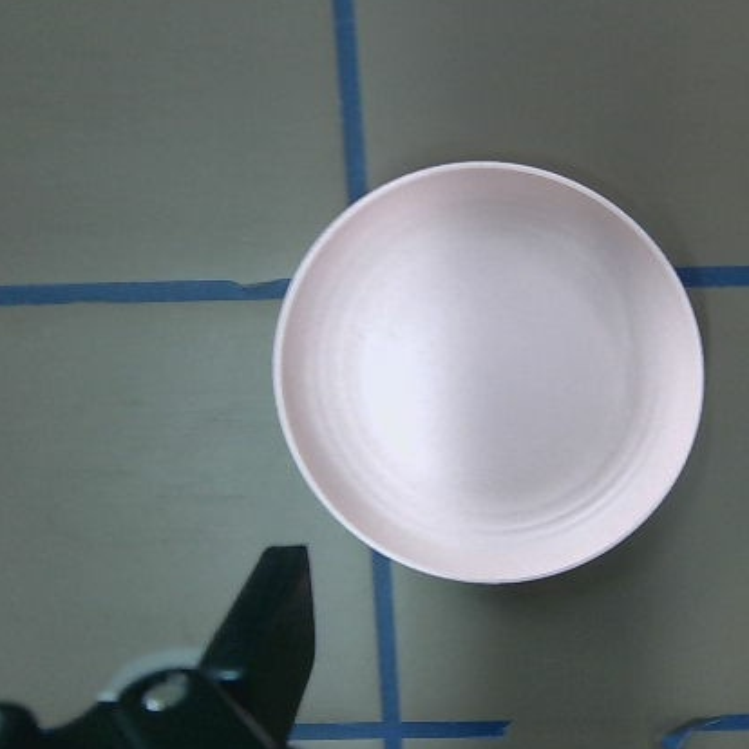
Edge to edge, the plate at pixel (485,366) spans twenty centimetres.
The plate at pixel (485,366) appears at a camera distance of forty-one centimetres.
